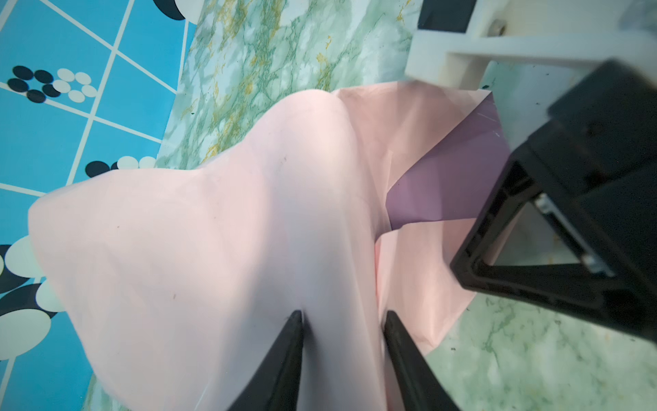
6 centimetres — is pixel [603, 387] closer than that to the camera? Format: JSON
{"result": false}

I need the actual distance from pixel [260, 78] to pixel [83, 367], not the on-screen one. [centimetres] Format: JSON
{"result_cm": 45.8}

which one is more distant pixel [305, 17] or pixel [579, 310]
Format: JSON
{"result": "pixel [305, 17]"}

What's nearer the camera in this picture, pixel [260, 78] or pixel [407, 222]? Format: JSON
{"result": "pixel [407, 222]"}

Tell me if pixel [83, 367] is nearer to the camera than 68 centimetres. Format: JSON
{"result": true}

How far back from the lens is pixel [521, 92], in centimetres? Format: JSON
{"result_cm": 13.9}

